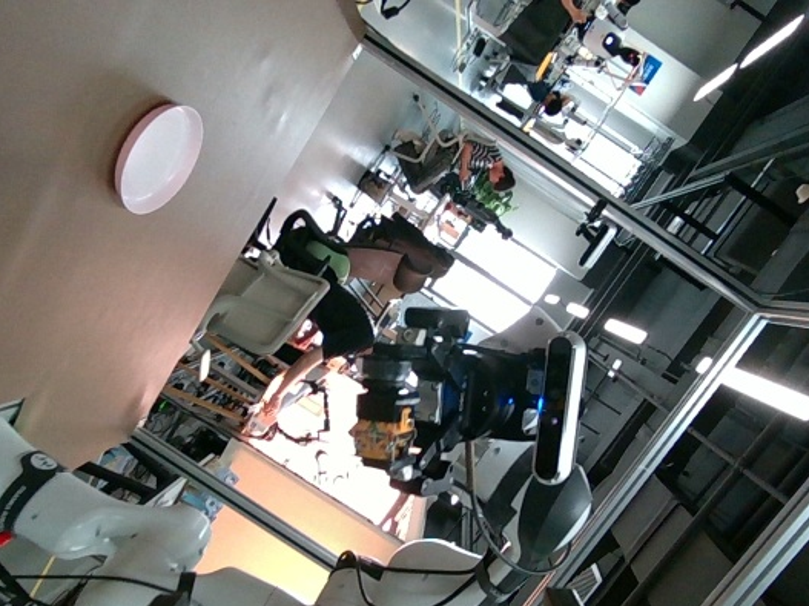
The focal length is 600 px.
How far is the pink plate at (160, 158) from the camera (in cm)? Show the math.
True size ≈ 18.0 cm
Opposite edges: (127, 210), (186, 106)
Size in pixels = √((186 − 127)² + (210 − 106)²) = 120 px
Depth = focal length × true size ÷ size in pixels = 600 × 18.0 ÷ 120 = 90.0 cm
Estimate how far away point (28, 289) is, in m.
0.826
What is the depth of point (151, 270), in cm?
112.2
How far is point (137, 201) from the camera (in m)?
0.916
